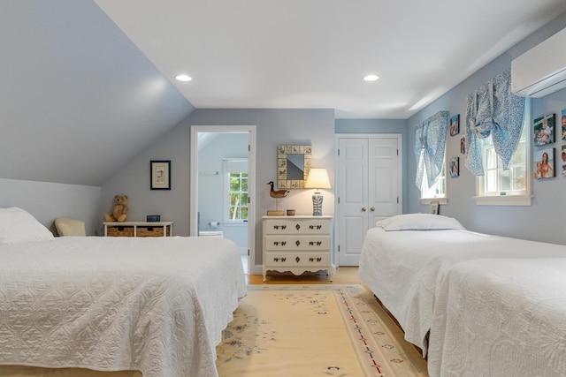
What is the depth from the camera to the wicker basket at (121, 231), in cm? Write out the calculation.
Opposite edges: (107, 231), (133, 231)
Actual size across the line of sight ≈ 33.9 cm
Size in pixels = 133 - 107 = 26 px
Focal length ≈ 350 px
Depth = focal length * actual size / size in pixels = 350 * 33.9 / 26 = 456.3 cm
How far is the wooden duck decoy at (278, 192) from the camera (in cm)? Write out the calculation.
Opposite edges: (267, 183), (288, 195)
Actual size across the line of sight ≈ 31.9 cm
Size in pixels = sqrt((288 - 267)^2 + (195 - 183)^2) = 24 px
Depth = focal length * actual size / size in pixels = 350 * 31.9 / 24 = 465.2 cm
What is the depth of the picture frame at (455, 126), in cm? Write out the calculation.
Opposite edges: (454, 114), (454, 136)
Actual size across the line of sight ≈ 23.2 cm
Size in pixels = 136 - 114 = 22 px
Depth = focal length * actual size / size in pixels = 350 * 23.2 / 22 = 369.1 cm
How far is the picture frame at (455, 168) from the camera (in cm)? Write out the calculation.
Opposite edges: (454, 157), (454, 177)
Actual size across the line of sight ≈ 22.9 cm
Size in pixels = 177 - 157 = 20 px
Depth = focal length * actual size / size in pixels = 350 * 22.9 / 20 = 400.7 cm
